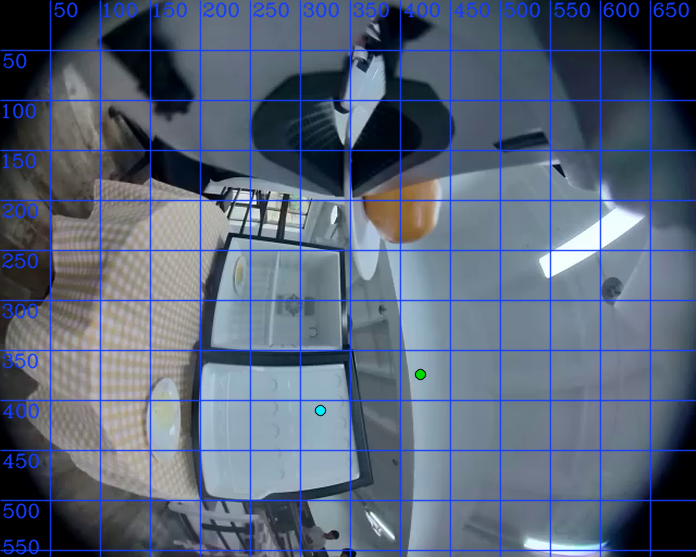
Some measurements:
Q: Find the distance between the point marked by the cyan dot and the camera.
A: about 36 cm
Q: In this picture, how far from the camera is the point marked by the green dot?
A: about 143 cm
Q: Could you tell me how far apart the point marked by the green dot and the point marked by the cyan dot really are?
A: about 147 cm
